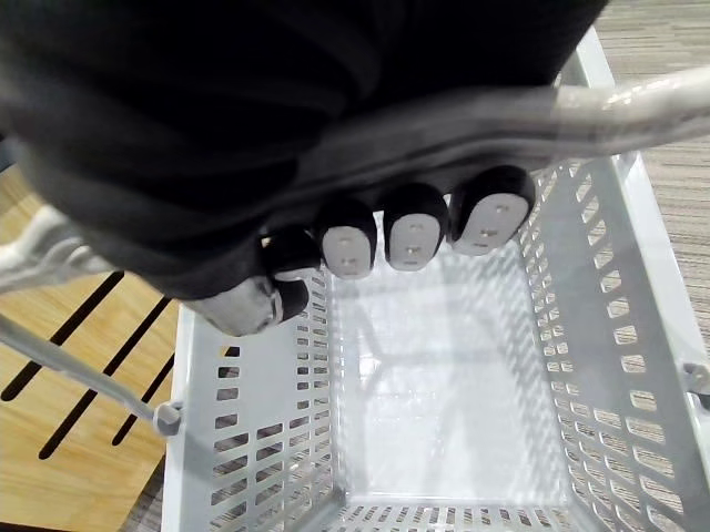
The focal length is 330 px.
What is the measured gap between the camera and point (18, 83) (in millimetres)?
42

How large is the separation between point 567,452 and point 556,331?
10.4cm

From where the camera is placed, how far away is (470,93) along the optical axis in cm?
6.5

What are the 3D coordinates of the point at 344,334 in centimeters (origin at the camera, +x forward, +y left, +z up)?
(36.6, 0.2, -6.1)

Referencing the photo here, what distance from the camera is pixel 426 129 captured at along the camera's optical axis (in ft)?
0.225

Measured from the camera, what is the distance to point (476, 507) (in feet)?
0.939

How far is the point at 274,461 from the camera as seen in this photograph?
0.823ft

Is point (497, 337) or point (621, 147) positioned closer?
point (621, 147)

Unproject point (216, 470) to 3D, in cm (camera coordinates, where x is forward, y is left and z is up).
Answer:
(20.2, 7.8, -11.6)

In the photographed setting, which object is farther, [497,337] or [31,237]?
[497,337]

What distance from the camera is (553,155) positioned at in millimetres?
73

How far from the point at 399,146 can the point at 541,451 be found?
328 mm

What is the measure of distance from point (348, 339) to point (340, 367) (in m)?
0.031

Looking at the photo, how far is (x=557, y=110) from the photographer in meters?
0.065

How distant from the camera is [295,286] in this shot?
0.103m

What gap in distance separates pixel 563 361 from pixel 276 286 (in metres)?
0.270

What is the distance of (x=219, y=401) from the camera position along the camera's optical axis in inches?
8.39

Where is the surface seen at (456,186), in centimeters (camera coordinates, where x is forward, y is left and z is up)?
(8.3, -2.7, 2.3)

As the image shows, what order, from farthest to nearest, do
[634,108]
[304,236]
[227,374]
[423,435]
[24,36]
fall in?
[423,435] → [227,374] → [304,236] → [634,108] → [24,36]

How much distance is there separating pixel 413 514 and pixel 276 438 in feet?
0.444

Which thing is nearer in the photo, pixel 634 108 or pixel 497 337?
pixel 634 108

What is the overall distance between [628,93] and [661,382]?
134mm

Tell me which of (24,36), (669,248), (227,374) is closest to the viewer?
(24,36)
